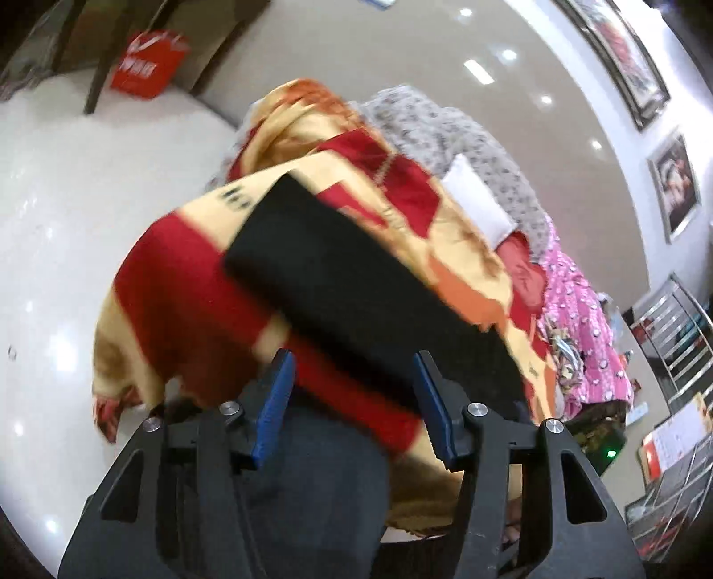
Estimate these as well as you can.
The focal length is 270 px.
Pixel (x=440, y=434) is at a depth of 73 mm.
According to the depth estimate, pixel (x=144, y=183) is 699 mm from the camera.
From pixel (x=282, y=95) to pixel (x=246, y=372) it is 542 mm.
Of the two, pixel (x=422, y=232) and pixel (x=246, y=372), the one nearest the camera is pixel (x=246, y=372).
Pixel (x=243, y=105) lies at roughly 1243 mm from the camera.
